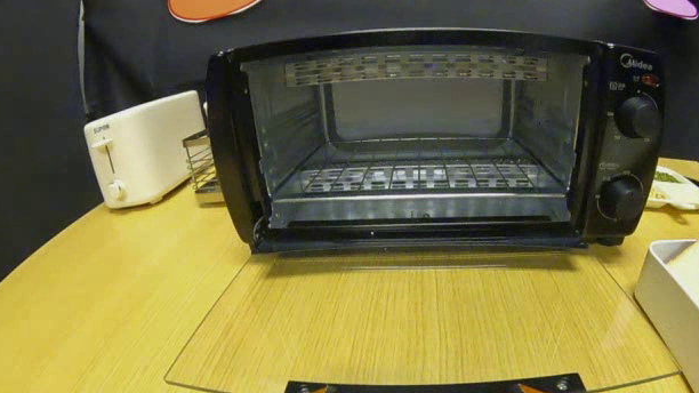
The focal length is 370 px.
* **camera-to-white tray @ [697, 329] distance:** 4.9 in
* **the surface at [631, 240] z-depth:** 10.8 in
* **depth to the surface at [334, 269]:** 11.8 in
* **camera distance the surface at [117, 287] minus the surface at [620, 382]:** 6.5 in
